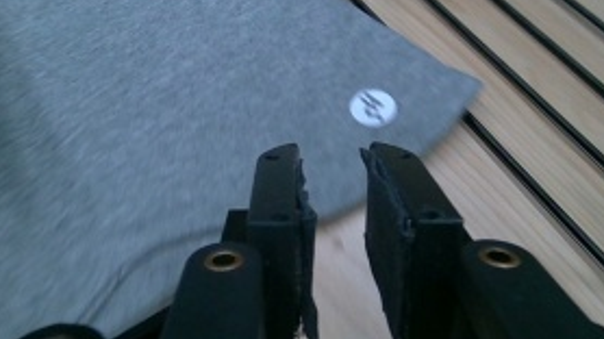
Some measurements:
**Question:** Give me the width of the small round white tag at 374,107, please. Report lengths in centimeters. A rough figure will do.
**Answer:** 2

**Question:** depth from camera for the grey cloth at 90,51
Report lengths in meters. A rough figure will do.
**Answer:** 0.20

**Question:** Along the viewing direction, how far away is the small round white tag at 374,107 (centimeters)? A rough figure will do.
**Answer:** 19

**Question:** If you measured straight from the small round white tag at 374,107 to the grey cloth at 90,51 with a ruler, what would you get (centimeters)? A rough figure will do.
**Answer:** 12

